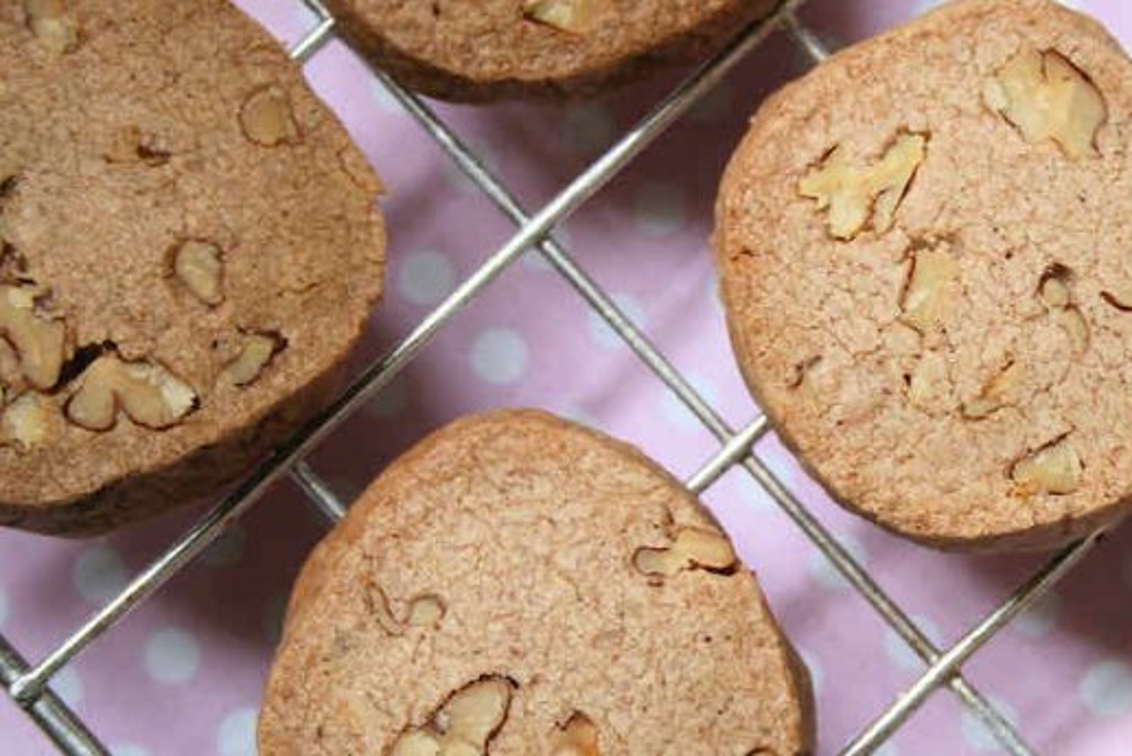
Between the chopped nut near [130, 395] and the spot at pixel [246, 590], what's the distance? (Unit: cm) Digits only.
3.1
What distance separates the spot at pixel [822, 228] from the camera? (Unit: cm) Digits only.
31.8
Determine whether the chopped nut near [130, 395] is positioned at a distance of less than 60 cm from the camera. Yes or no?
Yes
What's the camera depth reading for the spot at pixel [246, 590]? (Unit: cm) Digits only.
34.0
depth of the spot at pixel [859, 165]
(Unit: cm) Digits only.
31.9
